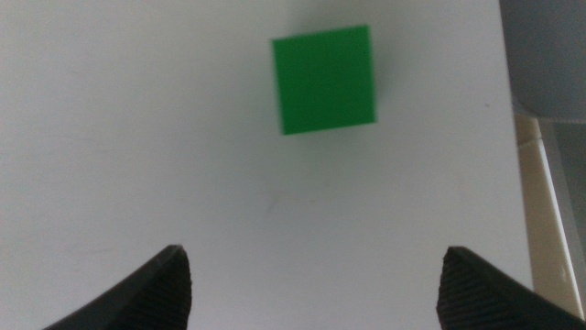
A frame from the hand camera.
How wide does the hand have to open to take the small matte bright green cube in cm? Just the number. 4.6
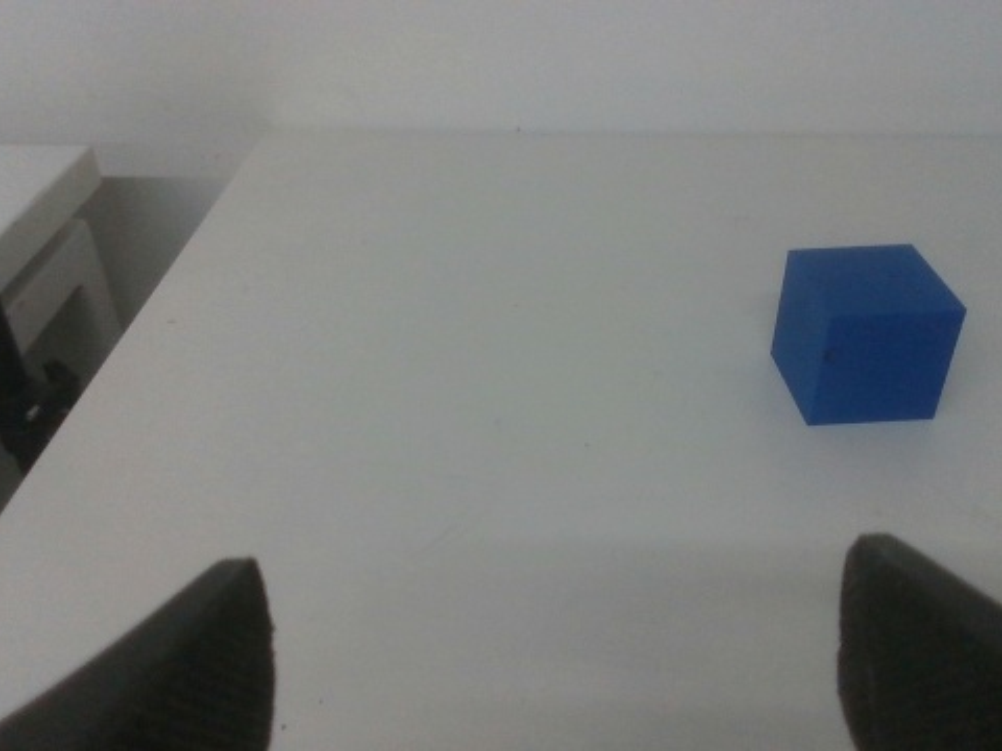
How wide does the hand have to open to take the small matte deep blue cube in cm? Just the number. 7.3
